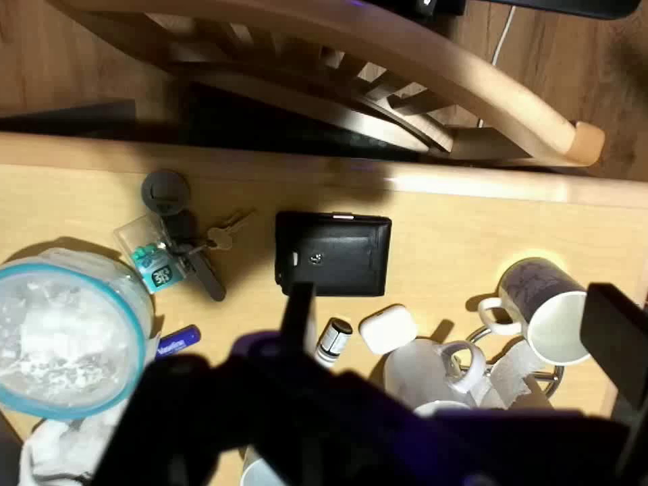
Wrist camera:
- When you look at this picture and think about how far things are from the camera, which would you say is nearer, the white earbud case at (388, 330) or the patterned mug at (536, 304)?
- The patterned mug.
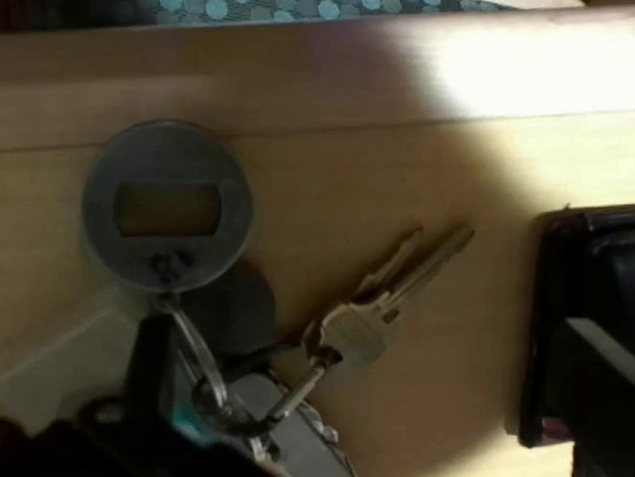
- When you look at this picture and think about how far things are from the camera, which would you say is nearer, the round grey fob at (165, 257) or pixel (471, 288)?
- The round grey fob at (165, 257).
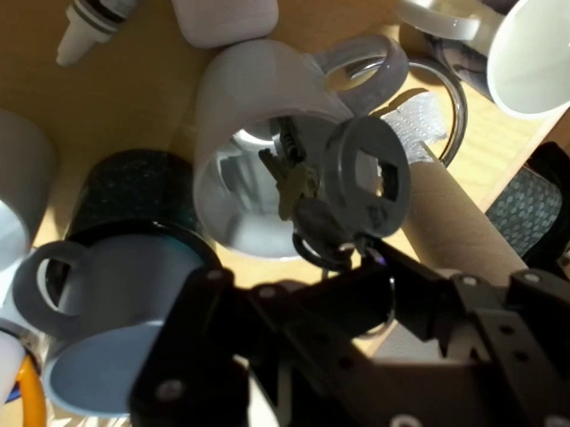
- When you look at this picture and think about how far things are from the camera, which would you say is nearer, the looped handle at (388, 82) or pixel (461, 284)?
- Pixel (461, 284).
